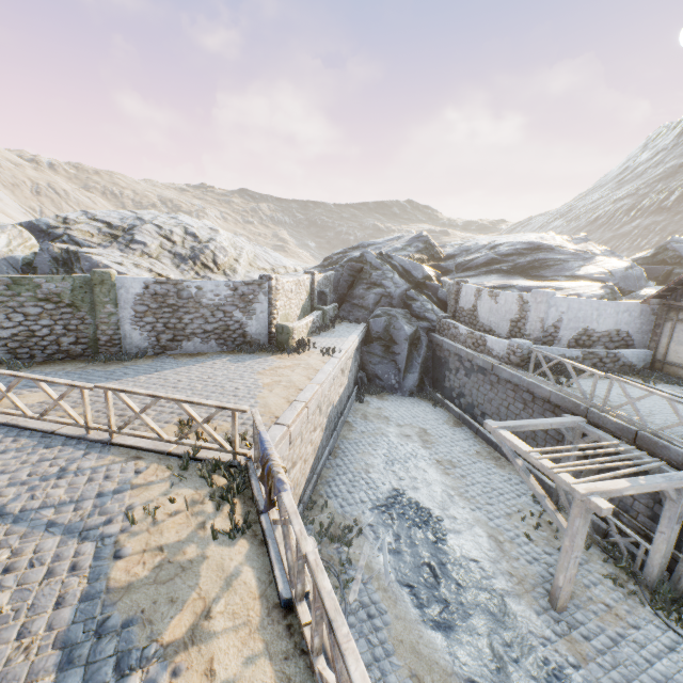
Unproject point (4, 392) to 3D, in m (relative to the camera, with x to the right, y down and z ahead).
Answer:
(-7.64, 1.15, 7.75)

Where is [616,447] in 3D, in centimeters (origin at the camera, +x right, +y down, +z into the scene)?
(725, 280, 901)

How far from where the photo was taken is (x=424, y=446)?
14117mm

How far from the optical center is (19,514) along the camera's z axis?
17.3 feet

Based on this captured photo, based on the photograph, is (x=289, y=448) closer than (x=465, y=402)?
Yes

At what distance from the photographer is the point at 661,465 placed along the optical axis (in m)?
8.04

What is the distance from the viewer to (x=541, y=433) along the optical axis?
40.3ft

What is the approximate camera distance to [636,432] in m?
9.20

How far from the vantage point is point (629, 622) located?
24.5ft

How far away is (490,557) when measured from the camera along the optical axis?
8922 millimetres

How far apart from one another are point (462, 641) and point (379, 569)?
2186mm

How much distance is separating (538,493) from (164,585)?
7.89 metres

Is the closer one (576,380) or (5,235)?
(576,380)

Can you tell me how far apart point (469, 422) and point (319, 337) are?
8292 mm

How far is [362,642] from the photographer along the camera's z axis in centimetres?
678

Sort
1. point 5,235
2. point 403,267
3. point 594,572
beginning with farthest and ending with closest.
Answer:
point 403,267 → point 5,235 → point 594,572

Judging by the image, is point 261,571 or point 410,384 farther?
point 410,384

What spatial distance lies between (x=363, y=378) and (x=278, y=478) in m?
15.7

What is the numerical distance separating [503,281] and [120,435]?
78.8 feet

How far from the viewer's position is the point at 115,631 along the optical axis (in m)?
3.75

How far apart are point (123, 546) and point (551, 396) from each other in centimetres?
1261

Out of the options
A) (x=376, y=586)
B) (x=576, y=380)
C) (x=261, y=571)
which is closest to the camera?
(x=261, y=571)

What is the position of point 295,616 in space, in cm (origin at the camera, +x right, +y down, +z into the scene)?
(-54, 323, 401)
